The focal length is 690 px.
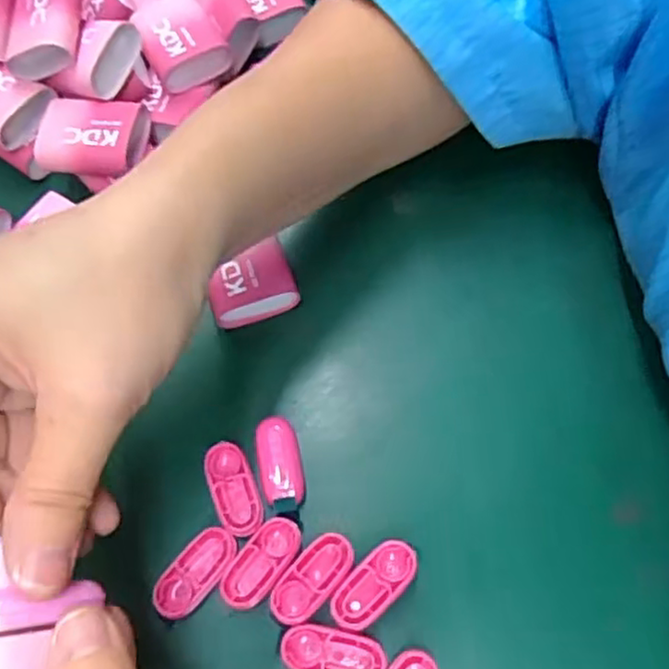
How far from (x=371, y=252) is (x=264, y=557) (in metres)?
0.132

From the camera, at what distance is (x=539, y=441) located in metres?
0.261

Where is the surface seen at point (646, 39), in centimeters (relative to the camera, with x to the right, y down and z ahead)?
(9.8, -9.3, 22.7)

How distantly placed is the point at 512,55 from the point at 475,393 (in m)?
0.123

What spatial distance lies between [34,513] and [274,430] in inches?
3.95

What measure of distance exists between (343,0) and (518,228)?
4.41 inches

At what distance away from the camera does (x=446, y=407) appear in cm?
27.2

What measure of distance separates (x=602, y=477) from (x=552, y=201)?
11.2 centimetres

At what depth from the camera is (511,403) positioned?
0.269 m

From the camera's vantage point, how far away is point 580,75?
251 millimetres

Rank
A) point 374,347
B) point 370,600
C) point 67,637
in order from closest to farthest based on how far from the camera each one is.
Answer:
point 67,637 < point 370,600 < point 374,347

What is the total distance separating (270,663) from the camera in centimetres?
26.6

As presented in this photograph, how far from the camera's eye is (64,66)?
0.292 metres

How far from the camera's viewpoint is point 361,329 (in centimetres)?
28.6

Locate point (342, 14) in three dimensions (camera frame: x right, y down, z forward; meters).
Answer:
(0.002, -0.108, 0.238)

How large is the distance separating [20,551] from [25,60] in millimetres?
221

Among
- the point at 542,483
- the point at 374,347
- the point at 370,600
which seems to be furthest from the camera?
the point at 374,347

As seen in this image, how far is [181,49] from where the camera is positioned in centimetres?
30.7

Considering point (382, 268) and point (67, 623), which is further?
point (382, 268)

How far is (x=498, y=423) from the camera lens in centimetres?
26.7

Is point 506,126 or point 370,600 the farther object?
point 506,126

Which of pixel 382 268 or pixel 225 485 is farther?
pixel 382 268

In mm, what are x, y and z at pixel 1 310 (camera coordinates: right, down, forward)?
(-80, -6, 162)
